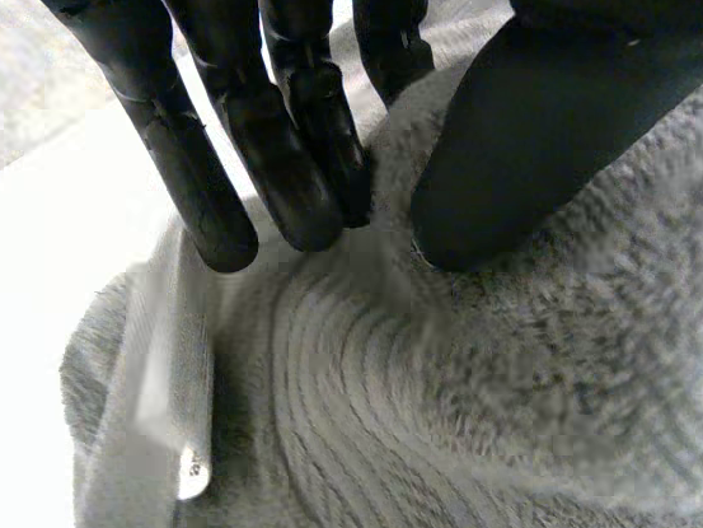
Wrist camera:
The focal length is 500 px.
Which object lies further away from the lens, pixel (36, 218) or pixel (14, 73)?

That's pixel (14, 73).

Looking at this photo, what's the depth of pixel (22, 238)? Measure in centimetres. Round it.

The depth is 40 centimetres.

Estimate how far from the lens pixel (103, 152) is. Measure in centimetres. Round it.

About 48 centimetres from the camera.

